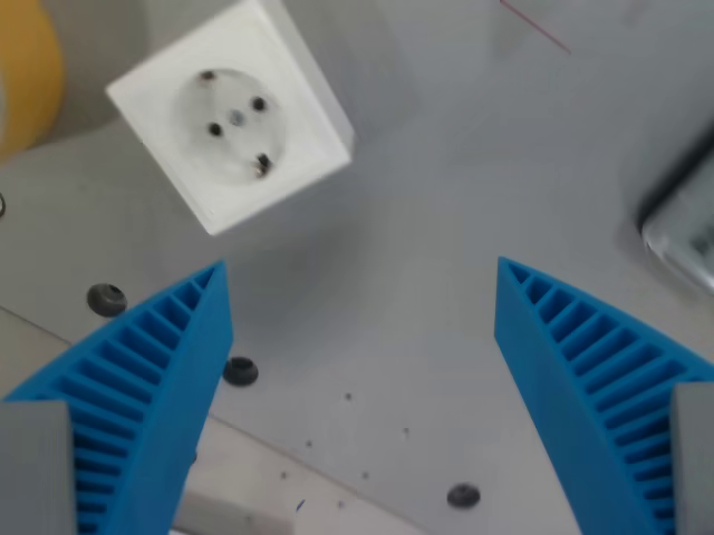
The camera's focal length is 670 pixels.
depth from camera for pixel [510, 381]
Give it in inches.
13.2
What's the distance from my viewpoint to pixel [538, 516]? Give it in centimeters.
37.3
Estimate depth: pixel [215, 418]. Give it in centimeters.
34.3
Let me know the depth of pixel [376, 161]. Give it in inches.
11.3
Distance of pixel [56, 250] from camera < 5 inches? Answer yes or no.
no
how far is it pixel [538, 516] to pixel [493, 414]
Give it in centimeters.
7.5
